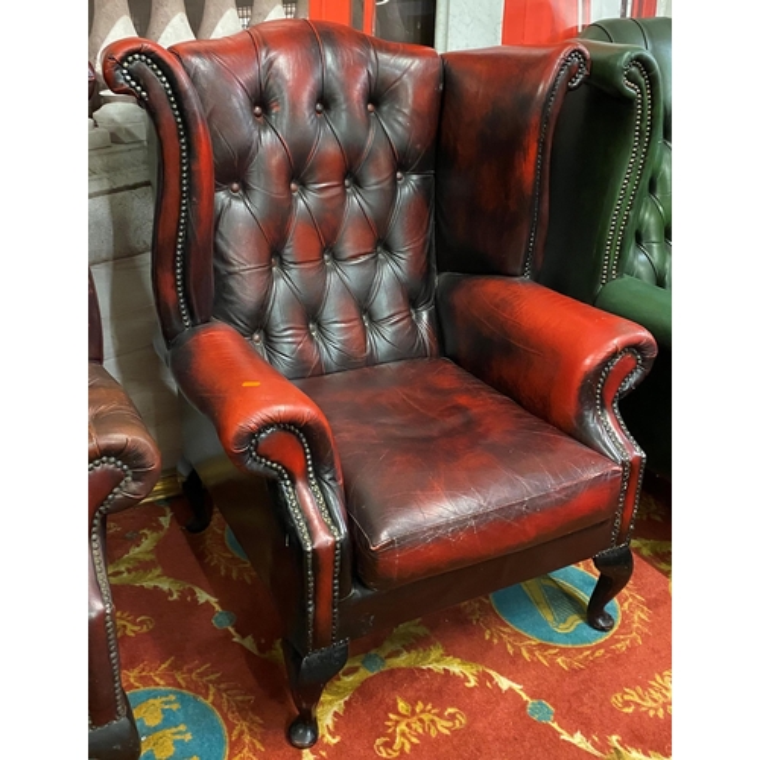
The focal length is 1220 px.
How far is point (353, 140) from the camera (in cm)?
218.0
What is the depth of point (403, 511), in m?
1.798
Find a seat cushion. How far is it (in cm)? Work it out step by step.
Pixel: (452, 471)
Edges: (297, 383), (613, 514)
Apparent size = √((613 − 297)² + (514 − 383)²) = 342 px
True size ≈ 53.3 cm
Depth = focal length × true size / apparent size = 1220 × 53.3 / 342 = 190.1 cm
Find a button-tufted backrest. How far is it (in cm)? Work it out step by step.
Pixel: (321, 193)
Edges: (297, 23), (345, 367)
Apparent size = √((345 − 297)² + (367 − 23)²) = 347 px
True size ≈ 61.7 cm
Depth = focal length × true size / apparent size = 1220 × 61.7 / 347 = 216.9 cm
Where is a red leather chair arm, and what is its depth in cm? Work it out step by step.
Pixel: (272, 450)
Edges: (209, 323), (333, 642)
Apparent size = √((333 − 209)² + (642 − 323)²) = 342 px
True size ≈ 49.6 cm
Depth = focal length × true size / apparent size = 1220 × 49.6 / 342 = 176.9 cm
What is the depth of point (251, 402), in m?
1.721
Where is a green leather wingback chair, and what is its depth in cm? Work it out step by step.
Pixel: (619, 204)
Edges: (610, 22), (651, 473)
Apparent size = √((651 − 610)² + (473 − 22)²) = 453 px
True size ≈ 84.5 cm
Depth = focal length × true size / apparent size = 1220 × 84.5 / 453 = 227.6 cm
